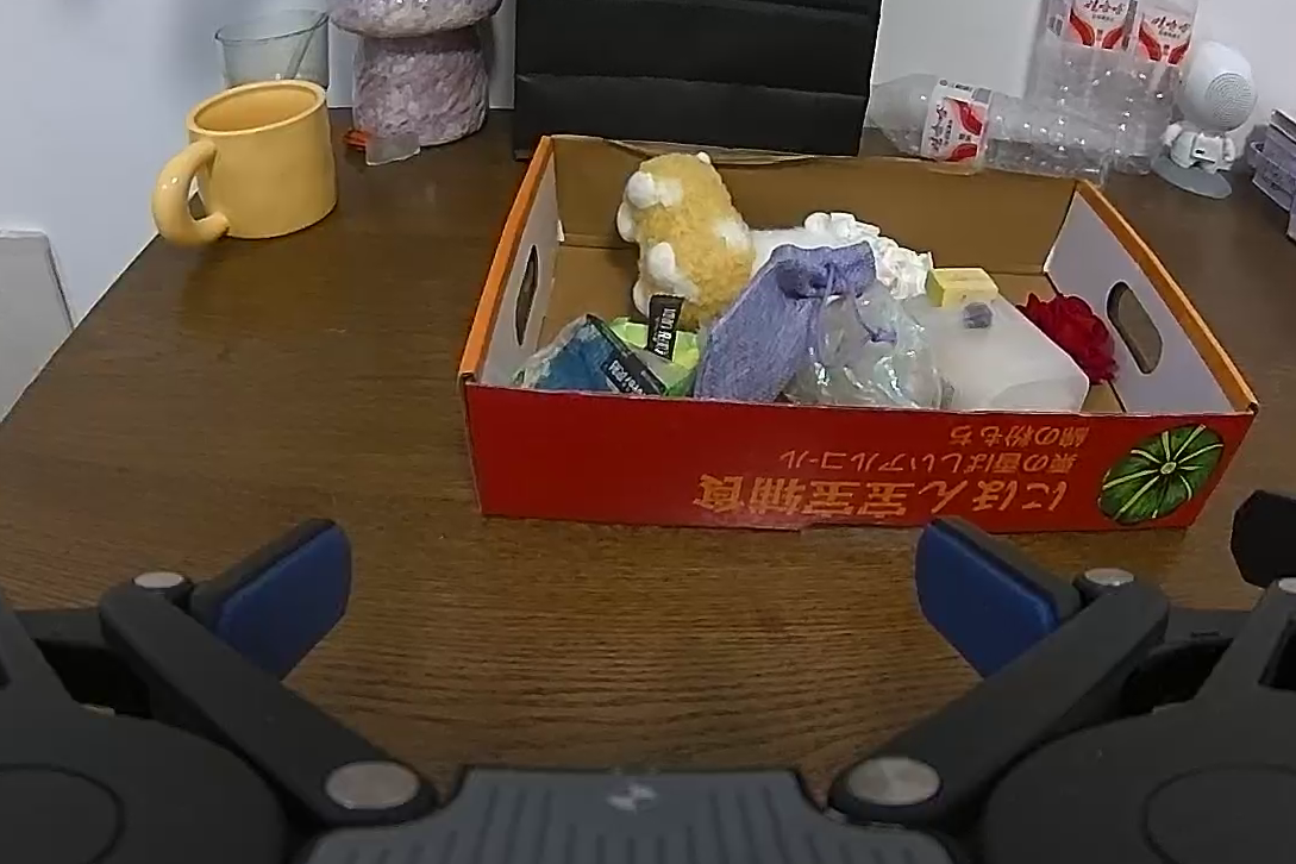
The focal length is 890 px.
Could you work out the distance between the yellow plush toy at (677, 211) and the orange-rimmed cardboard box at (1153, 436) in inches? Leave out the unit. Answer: 9.8
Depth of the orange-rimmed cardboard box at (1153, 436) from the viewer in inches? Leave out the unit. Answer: 12.2
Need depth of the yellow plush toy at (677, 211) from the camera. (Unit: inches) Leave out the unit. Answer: 17.4
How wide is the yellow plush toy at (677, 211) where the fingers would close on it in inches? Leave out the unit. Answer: 2.1
